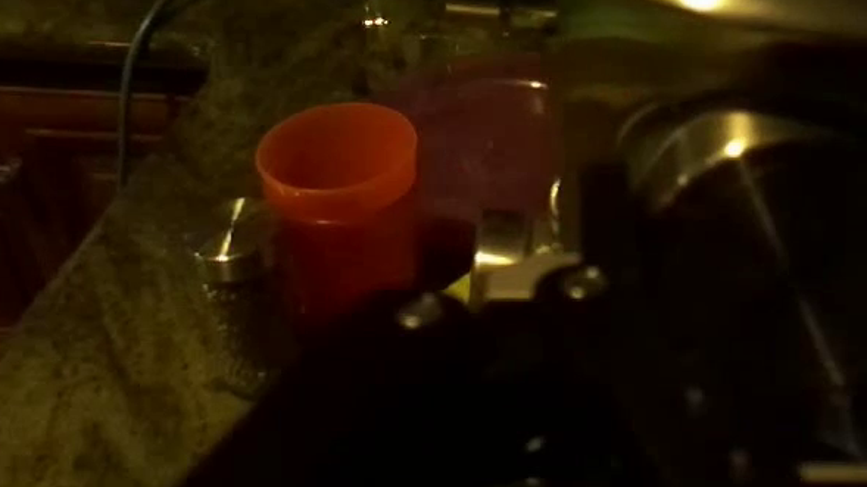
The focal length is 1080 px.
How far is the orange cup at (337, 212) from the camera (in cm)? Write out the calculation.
Physical size ≈ 6.4 cm
Edges: (278, 226), (413, 196)
Size in the image = √((413 − 278)² + (226 − 196)²) = 138 px
Depth = focal length × physical size ÷ size in the image = 1080 × 6.4 ÷ 138 = 50.1 cm
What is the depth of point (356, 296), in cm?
53.3
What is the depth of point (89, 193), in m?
0.95
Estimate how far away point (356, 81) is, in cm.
77.3
